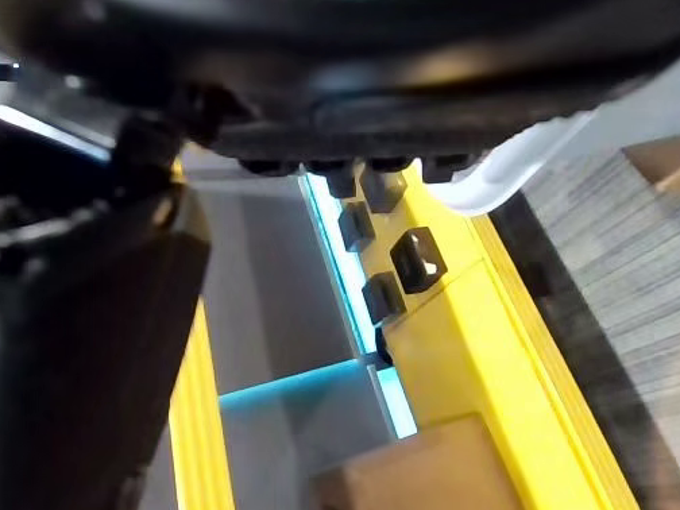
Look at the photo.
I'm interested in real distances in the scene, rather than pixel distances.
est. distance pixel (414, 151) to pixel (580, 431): 0.707 meters.
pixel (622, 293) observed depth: 0.777 meters.
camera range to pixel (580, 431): 0.625 meters.
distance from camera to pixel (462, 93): 0.057 meters.
